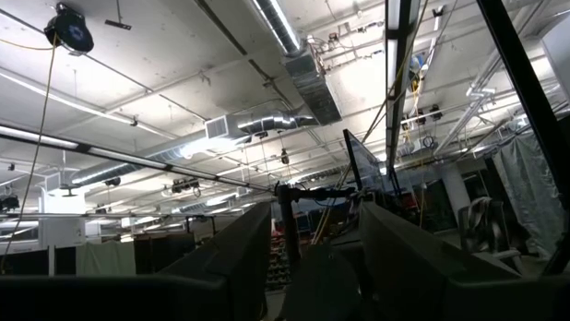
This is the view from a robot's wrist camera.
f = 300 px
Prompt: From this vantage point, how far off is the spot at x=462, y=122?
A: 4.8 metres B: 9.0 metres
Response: A

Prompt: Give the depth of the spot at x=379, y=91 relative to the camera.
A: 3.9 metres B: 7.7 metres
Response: A

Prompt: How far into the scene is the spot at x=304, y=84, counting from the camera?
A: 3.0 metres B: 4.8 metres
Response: A

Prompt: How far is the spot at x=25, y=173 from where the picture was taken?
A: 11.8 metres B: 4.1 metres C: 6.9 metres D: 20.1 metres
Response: B

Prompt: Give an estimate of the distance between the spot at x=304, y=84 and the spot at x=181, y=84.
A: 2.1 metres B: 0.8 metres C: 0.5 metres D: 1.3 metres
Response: D

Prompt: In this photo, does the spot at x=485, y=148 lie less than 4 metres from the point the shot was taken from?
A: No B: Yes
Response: A

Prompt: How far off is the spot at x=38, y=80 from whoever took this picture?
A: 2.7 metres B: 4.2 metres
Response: A

